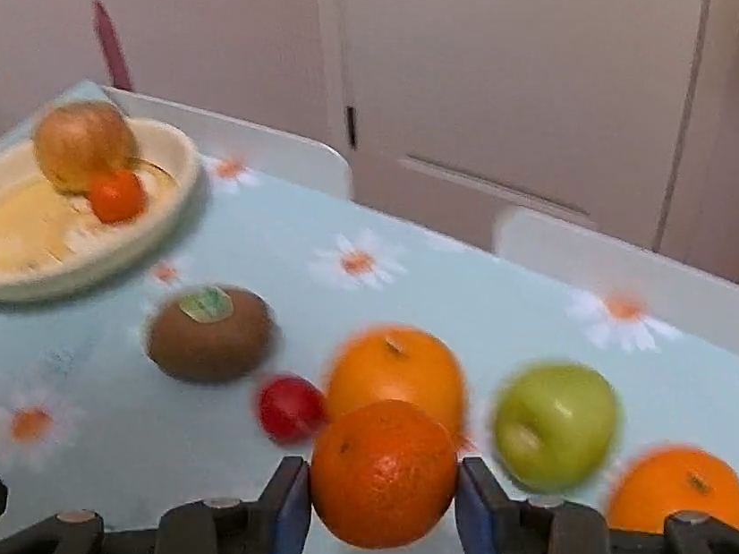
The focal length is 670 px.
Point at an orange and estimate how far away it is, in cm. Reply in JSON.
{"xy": [386, 465], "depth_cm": 13.1}
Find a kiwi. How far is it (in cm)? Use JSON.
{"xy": [212, 332], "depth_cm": 30.6}
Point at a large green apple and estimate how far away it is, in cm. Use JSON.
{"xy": [555, 421], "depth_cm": 25.0}
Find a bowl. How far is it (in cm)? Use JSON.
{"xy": [3, 234], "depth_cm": 42.6}
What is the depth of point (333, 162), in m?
0.42
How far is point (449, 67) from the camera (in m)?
1.32
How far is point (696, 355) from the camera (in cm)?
32.1
